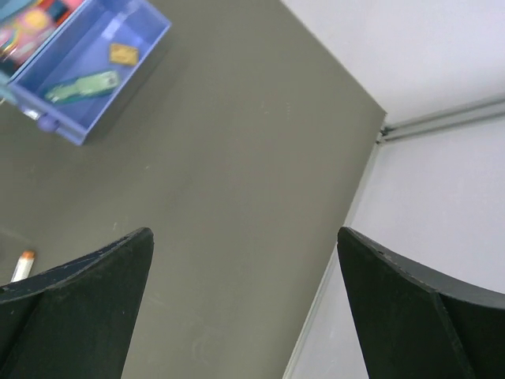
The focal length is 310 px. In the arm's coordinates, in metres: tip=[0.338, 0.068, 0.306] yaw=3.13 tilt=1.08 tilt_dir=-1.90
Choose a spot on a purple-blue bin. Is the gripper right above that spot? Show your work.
Purple-blue bin: pixel (76, 53)
Where the gripper would land: (134, 230)
Offset right in the image ≈ -0.081 m
Offset up in the image ≈ 0.214 m
Image right, in the arm's axes = (cos(yaw), sin(yaw)) = (cos(3.13), sin(3.13)) = (-1.000, 0.012)
Image up, in the arm's axes = (-sin(yaw), cos(yaw)) = (-0.012, -1.000)
Move = offset right × image right + offset up × image up = -0.081 × (-1.000, 0.012) + 0.214 × (-0.012, -1.000) = (0.078, -0.215) m
Target = tip + move = (0.338, 0.068) + (0.078, -0.215) = (0.416, -0.147) m
Distance to move = √(0.078² + (-0.215)²) = 0.229 m
Lined up (within 0.02 m)? 0.229 ≥ 0.02, so no
